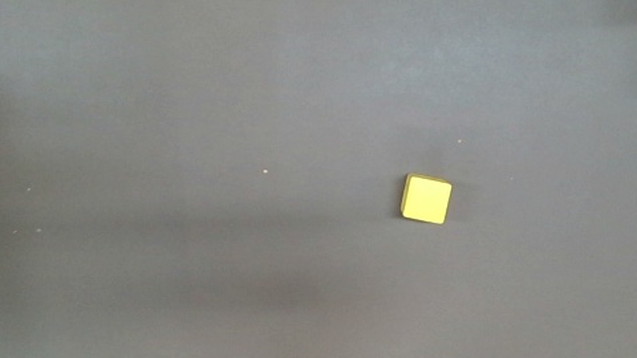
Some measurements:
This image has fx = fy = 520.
Input: is the yellow block @ (425, 192) thinner than 2.1 cm across
Reply YES or NO.
Output: NO.
Input: From the camera, how far is the yellow block @ (425, 192)?
Output: 61.1 cm.
